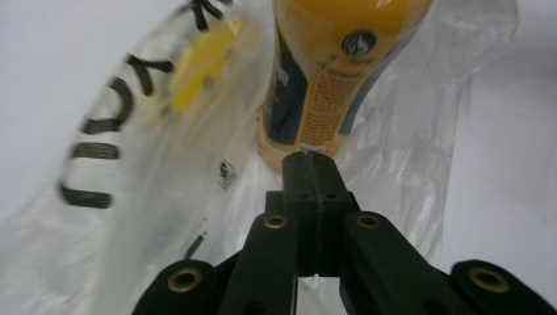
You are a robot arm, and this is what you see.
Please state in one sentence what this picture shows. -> The picture shows a black robotic gripper in front of a yellow and dark blue bottle resting on a translucent plastic bag.
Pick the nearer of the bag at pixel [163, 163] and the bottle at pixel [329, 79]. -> The bottle
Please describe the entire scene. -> A black gripper with brass-coloured fasteners extends from the bottom of the view towards a yellow bottle with dark blue areas. The bottle rests on a translucent plastic bag with large black lettering, and a bright yellow shape is visible at the upper left. The surrounding surface is plain and pale.
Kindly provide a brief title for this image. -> Gripper Facing a Yellow Bottle
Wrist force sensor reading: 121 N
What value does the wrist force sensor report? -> 121 N
